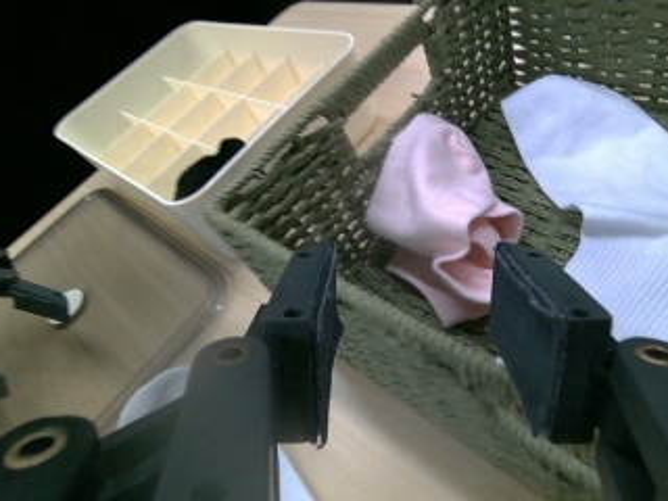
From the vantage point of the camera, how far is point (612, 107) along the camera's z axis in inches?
10.85

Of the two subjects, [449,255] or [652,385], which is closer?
[652,385]

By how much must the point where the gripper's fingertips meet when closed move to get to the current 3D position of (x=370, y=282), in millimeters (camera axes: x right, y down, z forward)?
(5, 15, 181)

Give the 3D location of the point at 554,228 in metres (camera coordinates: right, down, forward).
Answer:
(0.133, -0.013, 0.262)

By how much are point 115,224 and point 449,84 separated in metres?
0.36

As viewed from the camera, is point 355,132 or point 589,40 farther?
point 355,132

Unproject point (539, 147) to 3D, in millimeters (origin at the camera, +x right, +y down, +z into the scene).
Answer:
(138, -69, 292)

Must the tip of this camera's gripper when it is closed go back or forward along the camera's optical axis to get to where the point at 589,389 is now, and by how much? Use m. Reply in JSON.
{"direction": "back", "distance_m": 0.042}

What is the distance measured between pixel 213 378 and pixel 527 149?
0.29 meters

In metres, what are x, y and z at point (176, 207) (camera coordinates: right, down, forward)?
(-0.104, -0.028, 0.311)

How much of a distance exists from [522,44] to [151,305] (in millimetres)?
351

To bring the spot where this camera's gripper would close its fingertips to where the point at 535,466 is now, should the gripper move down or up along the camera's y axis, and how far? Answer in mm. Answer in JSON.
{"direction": "down", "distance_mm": 72}

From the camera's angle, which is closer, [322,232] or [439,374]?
[439,374]

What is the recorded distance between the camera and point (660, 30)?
25.1 centimetres

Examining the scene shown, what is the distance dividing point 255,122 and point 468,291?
30.0 cm

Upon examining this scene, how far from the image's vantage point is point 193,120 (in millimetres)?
459

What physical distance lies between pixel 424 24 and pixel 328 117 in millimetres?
89

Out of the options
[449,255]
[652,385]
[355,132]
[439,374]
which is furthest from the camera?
[355,132]

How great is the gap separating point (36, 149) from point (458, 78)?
1.17 meters

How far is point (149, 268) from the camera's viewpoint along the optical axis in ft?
1.34

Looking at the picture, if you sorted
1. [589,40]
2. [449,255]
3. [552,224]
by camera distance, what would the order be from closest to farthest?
1. [449,255]
2. [552,224]
3. [589,40]

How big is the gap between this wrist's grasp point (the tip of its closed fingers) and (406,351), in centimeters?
4.9

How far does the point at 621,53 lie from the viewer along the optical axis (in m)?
0.28

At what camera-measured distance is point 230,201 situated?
0.22m

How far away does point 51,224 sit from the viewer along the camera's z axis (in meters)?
0.53

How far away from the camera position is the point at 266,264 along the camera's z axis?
0.683 feet

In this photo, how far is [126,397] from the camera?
328mm
